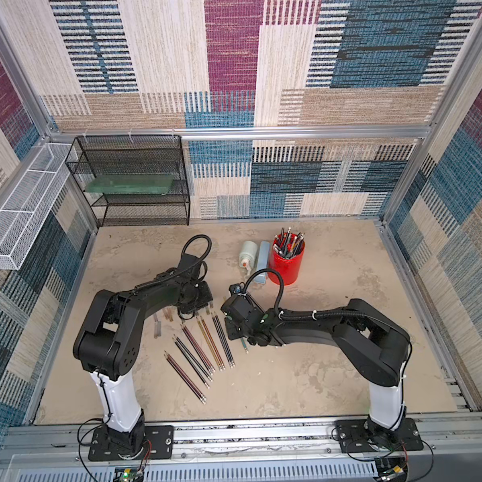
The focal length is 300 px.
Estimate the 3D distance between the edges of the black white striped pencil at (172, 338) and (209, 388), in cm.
18.0
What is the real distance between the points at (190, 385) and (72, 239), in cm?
67.8
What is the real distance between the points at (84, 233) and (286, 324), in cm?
93.7
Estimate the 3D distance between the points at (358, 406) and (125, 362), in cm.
63.7
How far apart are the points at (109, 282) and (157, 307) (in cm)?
51.0
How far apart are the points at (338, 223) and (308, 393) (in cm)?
67.9
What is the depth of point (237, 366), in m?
0.863
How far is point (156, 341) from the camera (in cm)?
92.3
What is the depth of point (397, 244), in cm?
120.7
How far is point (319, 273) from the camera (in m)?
1.065
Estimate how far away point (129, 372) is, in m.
0.529
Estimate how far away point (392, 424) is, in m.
0.620
